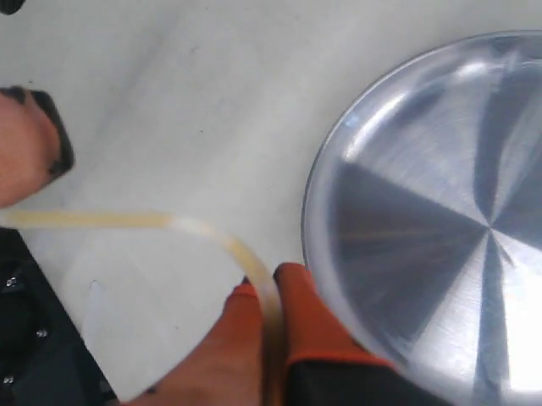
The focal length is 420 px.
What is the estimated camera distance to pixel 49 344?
17.09 inches

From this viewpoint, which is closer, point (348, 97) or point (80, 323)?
point (348, 97)

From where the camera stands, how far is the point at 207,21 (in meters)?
0.42

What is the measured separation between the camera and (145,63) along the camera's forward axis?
448 mm

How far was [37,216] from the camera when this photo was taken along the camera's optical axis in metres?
0.50

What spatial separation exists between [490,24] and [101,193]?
0.39 m

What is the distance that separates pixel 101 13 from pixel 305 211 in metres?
0.35

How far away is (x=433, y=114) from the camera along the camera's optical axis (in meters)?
0.31

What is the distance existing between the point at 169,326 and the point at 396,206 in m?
0.23

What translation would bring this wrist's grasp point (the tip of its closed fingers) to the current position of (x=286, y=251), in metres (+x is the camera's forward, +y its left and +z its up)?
(0.229, -0.013, -0.021)

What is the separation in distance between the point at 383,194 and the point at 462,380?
0.14 meters

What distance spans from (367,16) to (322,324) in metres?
0.32

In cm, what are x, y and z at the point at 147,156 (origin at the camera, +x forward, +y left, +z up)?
(43.1, 12.5, 3.0)

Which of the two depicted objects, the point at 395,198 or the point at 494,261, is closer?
the point at 494,261

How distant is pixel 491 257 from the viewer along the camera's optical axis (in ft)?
0.93

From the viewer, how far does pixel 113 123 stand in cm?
45.8

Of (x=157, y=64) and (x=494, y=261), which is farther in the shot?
(x=157, y=64)

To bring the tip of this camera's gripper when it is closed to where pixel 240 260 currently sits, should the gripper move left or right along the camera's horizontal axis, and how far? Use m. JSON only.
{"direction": "left", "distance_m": 0.028}

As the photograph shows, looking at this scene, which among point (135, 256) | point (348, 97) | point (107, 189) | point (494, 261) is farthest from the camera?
point (107, 189)

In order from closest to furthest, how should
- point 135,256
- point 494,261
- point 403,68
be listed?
point 494,261 → point 403,68 → point 135,256

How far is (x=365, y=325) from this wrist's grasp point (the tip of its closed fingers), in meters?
0.21

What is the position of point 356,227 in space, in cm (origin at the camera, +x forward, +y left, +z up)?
(32.2, -6.7, -3.2)

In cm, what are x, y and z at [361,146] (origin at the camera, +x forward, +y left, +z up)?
(32.5, -7.1, 3.1)

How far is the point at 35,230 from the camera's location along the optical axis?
494 millimetres

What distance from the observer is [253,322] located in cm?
8.6

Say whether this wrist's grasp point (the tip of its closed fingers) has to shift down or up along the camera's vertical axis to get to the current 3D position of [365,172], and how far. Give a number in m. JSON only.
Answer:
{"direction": "up", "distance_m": 0.044}

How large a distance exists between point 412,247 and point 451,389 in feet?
0.32
